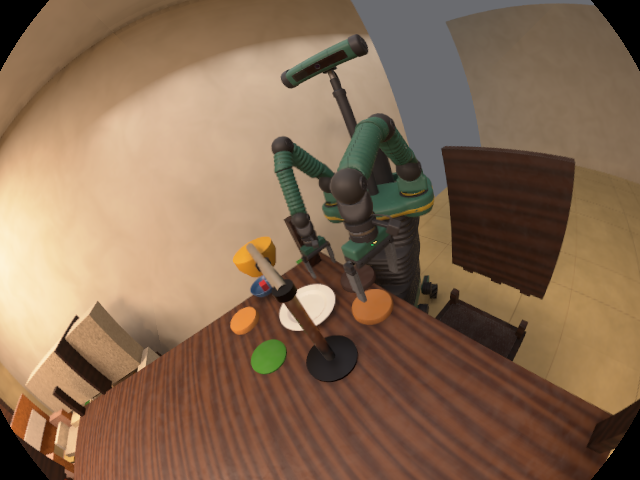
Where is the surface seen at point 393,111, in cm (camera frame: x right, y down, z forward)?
(79.7, -139.3, 198.9)

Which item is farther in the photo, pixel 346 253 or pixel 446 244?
pixel 446 244

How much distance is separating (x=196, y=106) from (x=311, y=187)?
43.79 inches

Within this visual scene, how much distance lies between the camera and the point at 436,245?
6.622 ft

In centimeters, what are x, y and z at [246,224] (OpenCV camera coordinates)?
(-55.0, -11.6, 156.8)

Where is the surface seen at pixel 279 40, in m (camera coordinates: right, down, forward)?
(-0.331, -1.631, 1.232)

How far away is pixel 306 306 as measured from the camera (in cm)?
91.4

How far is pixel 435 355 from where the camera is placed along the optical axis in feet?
1.711

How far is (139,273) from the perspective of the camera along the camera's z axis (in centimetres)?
120.8

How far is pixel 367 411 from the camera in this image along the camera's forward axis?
46.1cm

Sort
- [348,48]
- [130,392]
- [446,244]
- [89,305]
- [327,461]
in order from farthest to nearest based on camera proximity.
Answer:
[446,244] → [89,305] → [130,392] → [348,48] → [327,461]

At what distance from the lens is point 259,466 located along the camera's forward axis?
1.216 ft

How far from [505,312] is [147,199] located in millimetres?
2632

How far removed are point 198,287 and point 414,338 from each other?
152.2 cm

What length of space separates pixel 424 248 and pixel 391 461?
2016 millimetres

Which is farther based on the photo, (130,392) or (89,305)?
(89,305)

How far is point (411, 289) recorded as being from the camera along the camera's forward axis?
3.661 ft

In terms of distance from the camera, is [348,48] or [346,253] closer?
[346,253]

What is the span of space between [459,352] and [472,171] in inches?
21.72

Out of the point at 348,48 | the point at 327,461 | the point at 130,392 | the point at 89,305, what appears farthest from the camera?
the point at 89,305

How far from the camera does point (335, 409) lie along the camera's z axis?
1.630ft

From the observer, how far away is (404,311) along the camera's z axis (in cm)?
70.7

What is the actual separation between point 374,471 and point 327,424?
199mm
